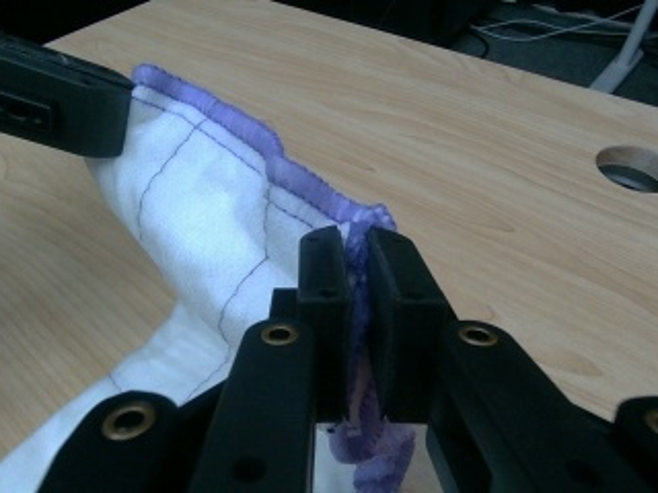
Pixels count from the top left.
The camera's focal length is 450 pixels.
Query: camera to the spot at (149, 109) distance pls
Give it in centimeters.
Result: 12.6 centimeters.
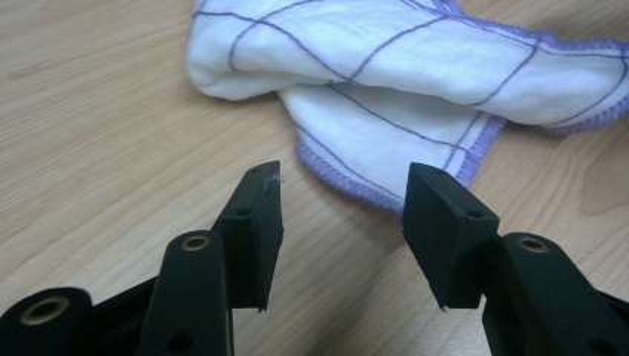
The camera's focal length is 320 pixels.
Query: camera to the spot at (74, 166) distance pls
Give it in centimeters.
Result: 13.6 centimeters.
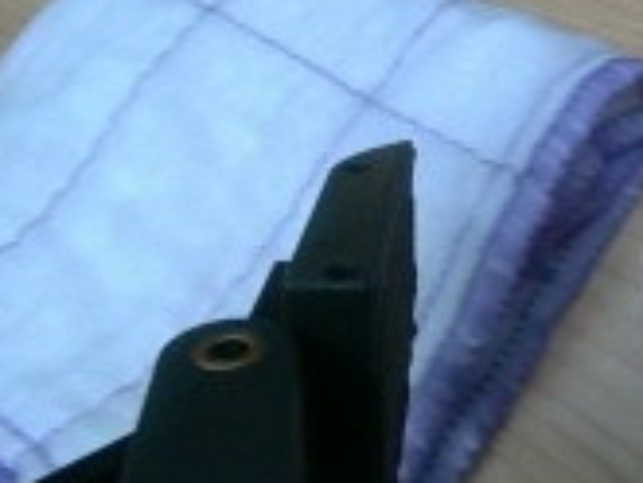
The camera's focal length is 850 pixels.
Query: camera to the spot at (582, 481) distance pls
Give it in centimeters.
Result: 13.4 centimeters.
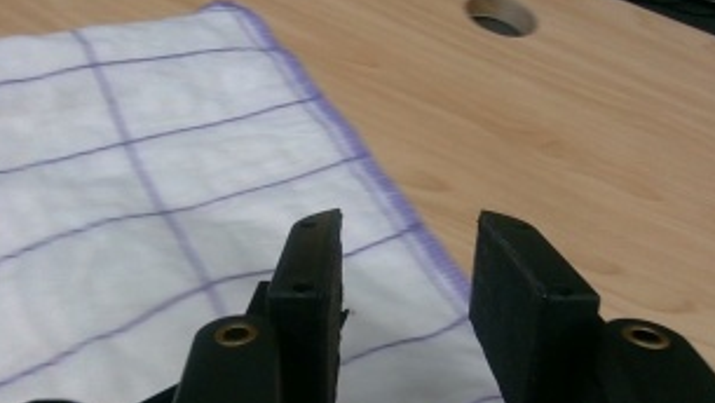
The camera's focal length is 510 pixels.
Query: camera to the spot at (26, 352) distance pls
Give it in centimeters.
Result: 16.5 centimeters.
